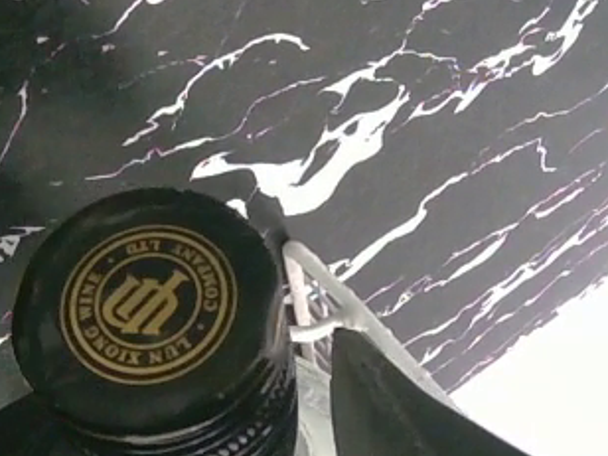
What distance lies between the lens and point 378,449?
95 millimetres

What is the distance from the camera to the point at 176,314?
92 mm

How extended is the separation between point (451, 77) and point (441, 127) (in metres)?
0.018

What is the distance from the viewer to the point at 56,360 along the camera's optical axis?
0.089m

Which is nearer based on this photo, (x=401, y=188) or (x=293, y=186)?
(x=293, y=186)

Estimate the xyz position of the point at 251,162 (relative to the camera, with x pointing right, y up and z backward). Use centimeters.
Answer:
(-1.1, 1.4, -16.4)

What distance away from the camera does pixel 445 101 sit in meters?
0.199

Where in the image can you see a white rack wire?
[303, 316]

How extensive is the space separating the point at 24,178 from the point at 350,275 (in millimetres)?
127

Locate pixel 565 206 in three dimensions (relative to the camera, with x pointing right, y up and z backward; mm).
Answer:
(103, 9, -317)

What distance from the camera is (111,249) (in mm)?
95

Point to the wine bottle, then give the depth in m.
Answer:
(152, 303), 0.093 m

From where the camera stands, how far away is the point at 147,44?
124 mm

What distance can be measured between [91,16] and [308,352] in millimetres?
107

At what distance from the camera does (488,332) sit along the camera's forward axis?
38.3cm

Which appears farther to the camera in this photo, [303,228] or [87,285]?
[303,228]

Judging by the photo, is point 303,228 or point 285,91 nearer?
point 285,91

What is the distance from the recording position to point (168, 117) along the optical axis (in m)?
0.139

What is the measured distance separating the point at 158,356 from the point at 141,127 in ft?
0.191
